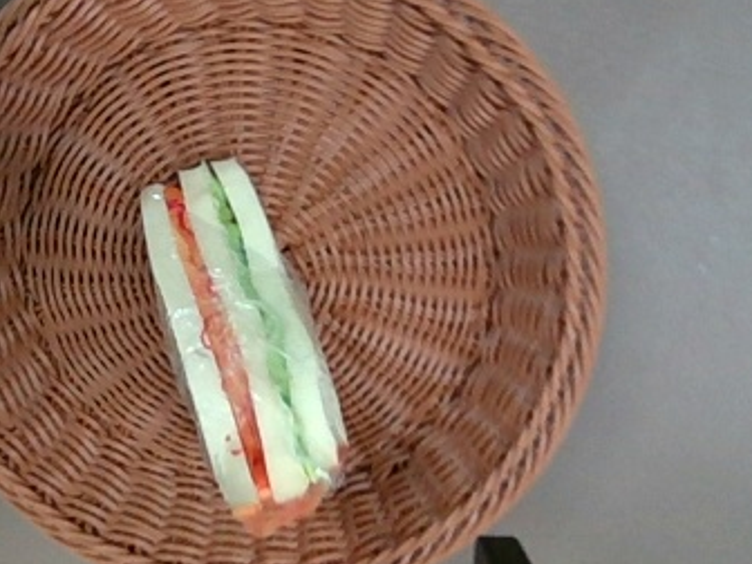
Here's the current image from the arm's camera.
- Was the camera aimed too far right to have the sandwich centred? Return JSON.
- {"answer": "yes"}
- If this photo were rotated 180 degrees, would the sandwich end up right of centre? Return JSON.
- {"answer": "yes"}
